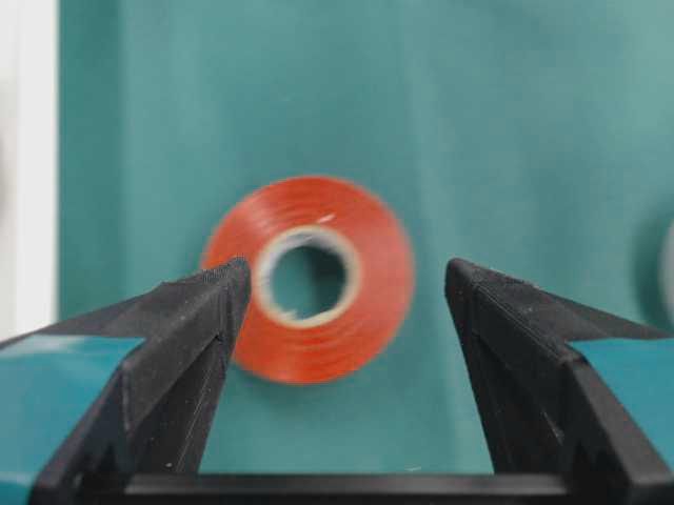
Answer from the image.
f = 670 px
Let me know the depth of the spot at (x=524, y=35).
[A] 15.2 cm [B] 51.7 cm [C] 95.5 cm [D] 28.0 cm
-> D
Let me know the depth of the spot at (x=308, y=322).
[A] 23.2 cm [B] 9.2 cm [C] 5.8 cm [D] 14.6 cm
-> A
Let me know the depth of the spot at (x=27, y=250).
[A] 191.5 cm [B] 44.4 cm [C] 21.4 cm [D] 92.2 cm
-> C
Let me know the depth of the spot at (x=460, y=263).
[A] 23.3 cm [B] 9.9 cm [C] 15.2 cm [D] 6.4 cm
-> C
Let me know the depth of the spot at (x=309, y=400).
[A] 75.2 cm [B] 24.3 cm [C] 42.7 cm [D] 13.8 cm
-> B
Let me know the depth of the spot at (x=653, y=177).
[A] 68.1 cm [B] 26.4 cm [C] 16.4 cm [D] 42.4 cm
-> B
